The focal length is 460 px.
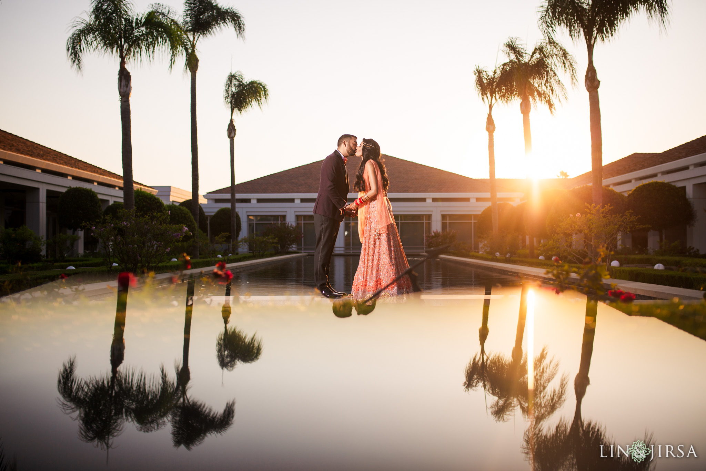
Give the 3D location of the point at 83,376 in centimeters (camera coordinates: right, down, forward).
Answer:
(-177, 92, 304)

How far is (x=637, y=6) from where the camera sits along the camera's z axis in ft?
43.4

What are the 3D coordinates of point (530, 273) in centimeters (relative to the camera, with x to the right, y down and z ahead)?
(502, 108, 1312)

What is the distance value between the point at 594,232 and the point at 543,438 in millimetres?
11835

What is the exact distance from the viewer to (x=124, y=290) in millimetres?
4750

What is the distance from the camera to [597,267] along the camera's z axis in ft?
12.5

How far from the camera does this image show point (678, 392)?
2.68 meters

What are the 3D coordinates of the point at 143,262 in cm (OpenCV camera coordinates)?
(-511, 66, 1136)

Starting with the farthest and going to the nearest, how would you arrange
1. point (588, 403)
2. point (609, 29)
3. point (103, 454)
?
point (609, 29) > point (588, 403) > point (103, 454)

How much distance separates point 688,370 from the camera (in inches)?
122

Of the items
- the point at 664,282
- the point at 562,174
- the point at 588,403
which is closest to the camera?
the point at 588,403

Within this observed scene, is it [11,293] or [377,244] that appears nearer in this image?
[377,244]

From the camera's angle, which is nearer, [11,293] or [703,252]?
[11,293]

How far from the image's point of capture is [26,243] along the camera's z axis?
698 inches

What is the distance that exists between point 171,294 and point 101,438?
21.9 ft

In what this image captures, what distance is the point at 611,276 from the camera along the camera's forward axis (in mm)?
11523

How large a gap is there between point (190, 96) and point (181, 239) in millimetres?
6690

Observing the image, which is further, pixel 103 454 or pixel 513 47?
pixel 513 47

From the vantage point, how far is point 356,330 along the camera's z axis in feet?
14.5

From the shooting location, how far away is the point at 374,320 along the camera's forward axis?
491 centimetres

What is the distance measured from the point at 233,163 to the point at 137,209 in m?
7.59

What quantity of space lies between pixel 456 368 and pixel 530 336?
4.52 feet

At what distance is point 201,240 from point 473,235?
1042 inches
